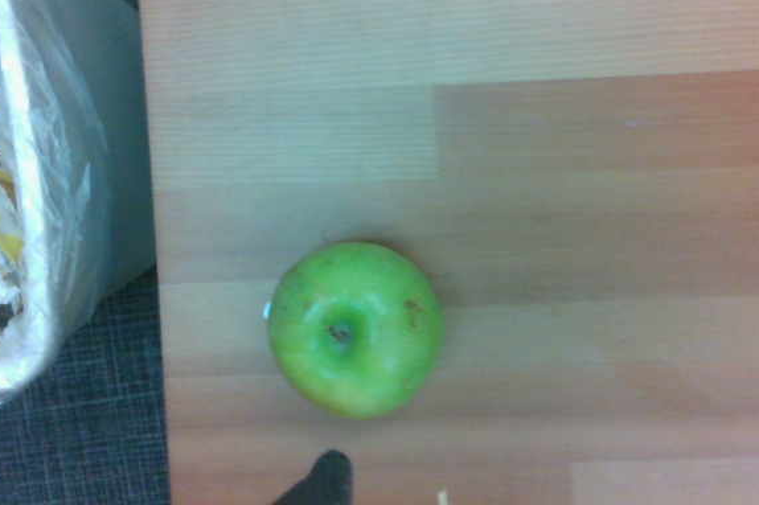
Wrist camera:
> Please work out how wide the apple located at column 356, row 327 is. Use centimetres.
~6.7 cm.
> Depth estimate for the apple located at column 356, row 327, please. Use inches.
~12.0 in.
